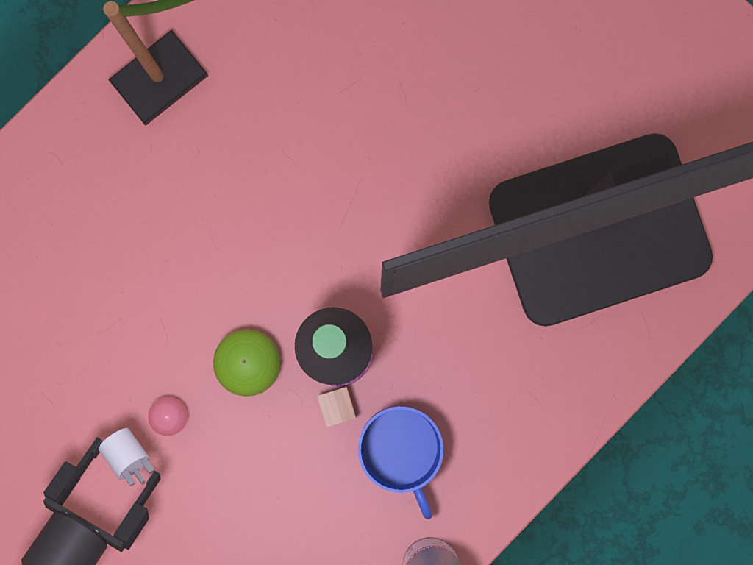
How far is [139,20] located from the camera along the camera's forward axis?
154.4 centimetres

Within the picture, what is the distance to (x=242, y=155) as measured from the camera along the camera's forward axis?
1531mm

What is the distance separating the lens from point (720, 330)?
7.919ft

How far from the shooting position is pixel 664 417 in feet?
7.878

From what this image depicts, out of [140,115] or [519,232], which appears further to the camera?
[140,115]

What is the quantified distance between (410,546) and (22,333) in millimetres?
490

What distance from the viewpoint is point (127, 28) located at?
1309 mm

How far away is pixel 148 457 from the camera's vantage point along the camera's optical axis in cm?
135.8

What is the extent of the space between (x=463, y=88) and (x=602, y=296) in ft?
0.923

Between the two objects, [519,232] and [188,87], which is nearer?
[519,232]

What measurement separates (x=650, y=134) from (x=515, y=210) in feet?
0.573

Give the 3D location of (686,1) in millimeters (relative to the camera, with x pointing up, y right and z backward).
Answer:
(320, 352, -1546)

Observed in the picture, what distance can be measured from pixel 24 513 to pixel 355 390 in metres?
0.388

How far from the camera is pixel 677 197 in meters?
1.350

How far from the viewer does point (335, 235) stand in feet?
4.999

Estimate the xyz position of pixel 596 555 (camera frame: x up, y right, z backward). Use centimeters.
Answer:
(-47.7, 38.6, -238.2)
